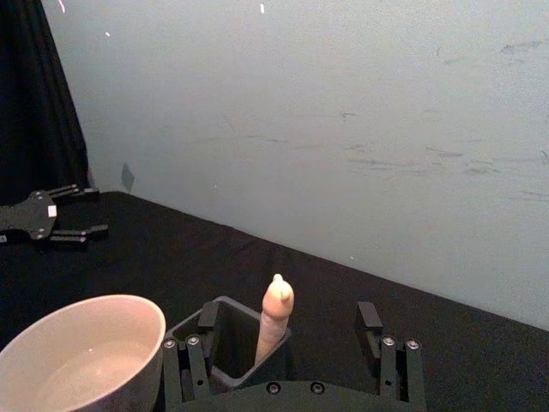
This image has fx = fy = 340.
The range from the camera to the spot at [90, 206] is 31.5 inches.
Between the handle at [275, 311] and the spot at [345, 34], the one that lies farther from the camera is the spot at [345, 34].
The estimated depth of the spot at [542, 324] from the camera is 14.6 inches.
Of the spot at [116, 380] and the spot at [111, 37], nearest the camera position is the spot at [116, 380].
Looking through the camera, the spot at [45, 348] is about 11.8 inches away.
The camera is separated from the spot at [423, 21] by 13.7 inches.
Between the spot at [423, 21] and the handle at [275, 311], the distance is 13.2 inches.
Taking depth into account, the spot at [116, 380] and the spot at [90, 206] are 23.4 inches apart.
